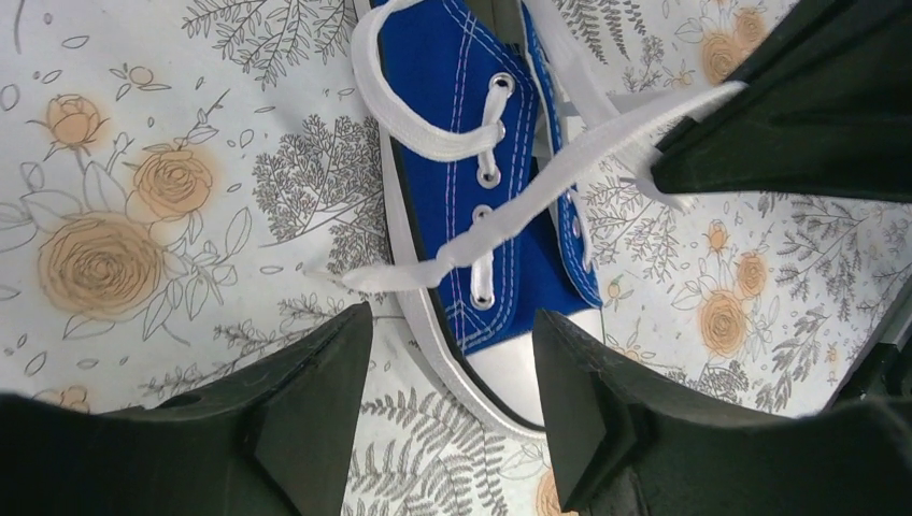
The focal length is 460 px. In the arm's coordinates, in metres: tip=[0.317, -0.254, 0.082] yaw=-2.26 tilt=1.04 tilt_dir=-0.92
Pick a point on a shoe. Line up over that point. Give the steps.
Shoe: at (460, 58)
Spot straight below the gripper: (403, 320)
Offset right in the picture ≈ 0.005 m
Offset up in the picture ≈ 0.095 m
Picture right, in the arm's axes = (cos(yaw), sin(yaw)) = (cos(-2.26), sin(-2.26)) = (-0.636, -0.772)
Picture up, in the arm's axes = (-sin(yaw), cos(yaw)) = (0.772, -0.636)
Move = offset right × picture right + offset up × picture up = 0.005 × (-0.636, -0.772) + 0.095 × (0.772, -0.636) = (0.070, -0.064) m
Goal = tip + move = (0.317, -0.254) + (0.070, -0.064) = (0.387, -0.318) m
Distance to move = √(0.070² + (-0.064)²) = 0.095 m
Lined up already (within 0.02 m)? 0.095 ≥ 0.02, so no
